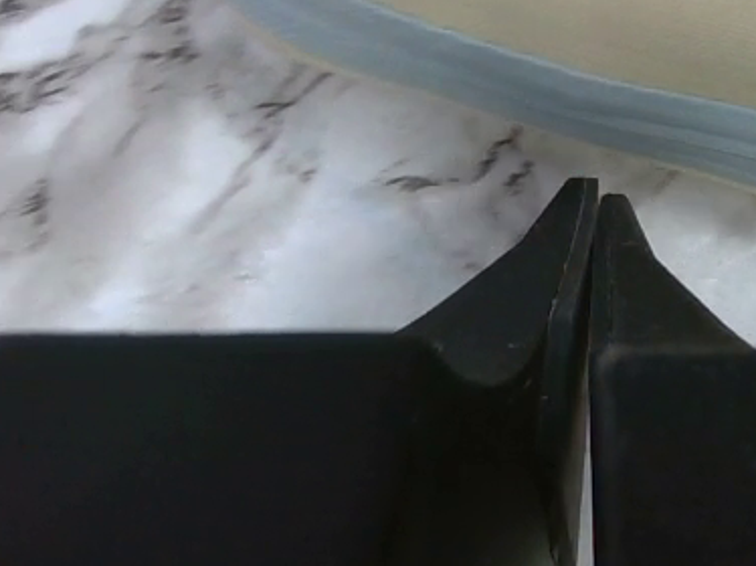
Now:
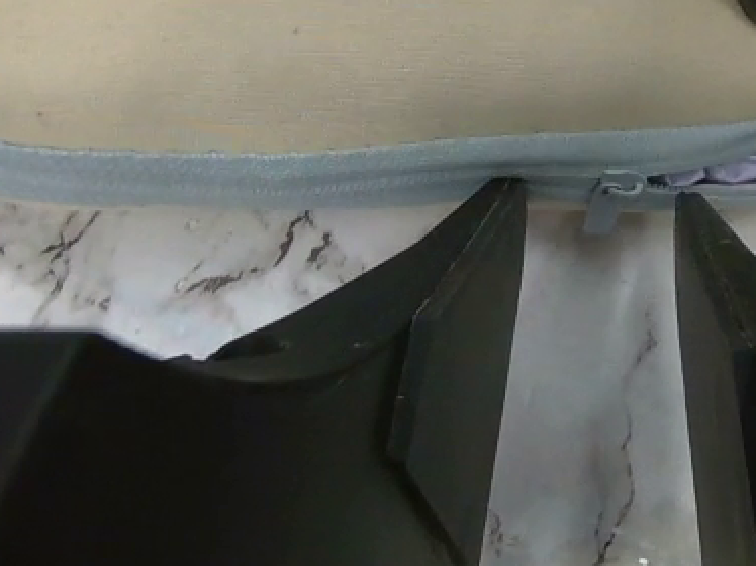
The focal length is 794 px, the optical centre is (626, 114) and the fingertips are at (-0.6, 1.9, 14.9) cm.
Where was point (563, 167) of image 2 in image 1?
out of view
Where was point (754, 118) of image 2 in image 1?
out of view
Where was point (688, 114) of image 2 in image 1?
out of view
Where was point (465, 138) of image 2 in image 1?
[743, 107]
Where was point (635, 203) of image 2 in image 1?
out of view
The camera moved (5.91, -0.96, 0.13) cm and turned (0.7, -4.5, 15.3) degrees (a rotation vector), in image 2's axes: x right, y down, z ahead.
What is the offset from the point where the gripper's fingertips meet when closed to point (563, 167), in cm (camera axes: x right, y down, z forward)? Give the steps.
In image 1: out of view, so can't triangulate
Depth by eye ≈ 14.4 cm
Right of the camera = (x - centre x) * depth / focal length = (563 - 626) * 14.4 / 794 = -1.1 cm
Down from the camera = (y - centre y) * depth / focal length = (167 - 114) * 14.4 / 794 = 1.0 cm
Offset = (right, down, depth) - fingertips = (-1.1, 1.0, 14.4) - (-0.6, 1.9, 14.9) = (-0.5, -0.9, -0.5) cm
Between the fingers? yes
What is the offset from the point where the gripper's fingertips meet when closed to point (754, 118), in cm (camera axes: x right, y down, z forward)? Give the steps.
In image 1: out of view, so can't triangulate
Depth by eye ≈ 14.5 cm
Right of the camera = (x - centre x) * depth / focal length = (754 - 626) * 14.5 / 794 = 2.3 cm
Down from the camera = (y - centre y) * depth / focal length = (118 - 114) * 14.5 / 794 = 0.1 cm
Offset = (right, down, depth) - fingertips = (2.3, 0.1, 14.5) - (-0.6, 1.9, 14.9) = (2.9, -1.8, -0.4) cm
Between the fingers? maybe
